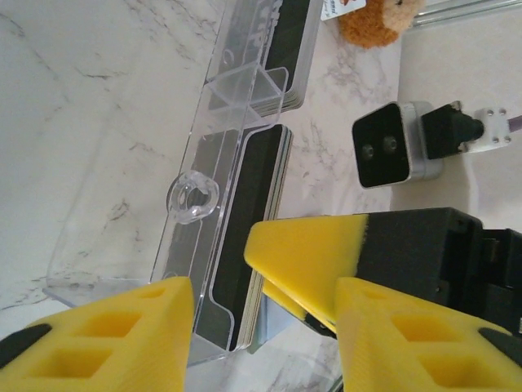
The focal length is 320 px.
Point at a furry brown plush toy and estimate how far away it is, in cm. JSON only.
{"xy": [376, 24], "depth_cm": 37.5}
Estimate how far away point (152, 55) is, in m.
0.187
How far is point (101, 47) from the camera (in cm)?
16.2
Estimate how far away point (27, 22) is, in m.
0.136
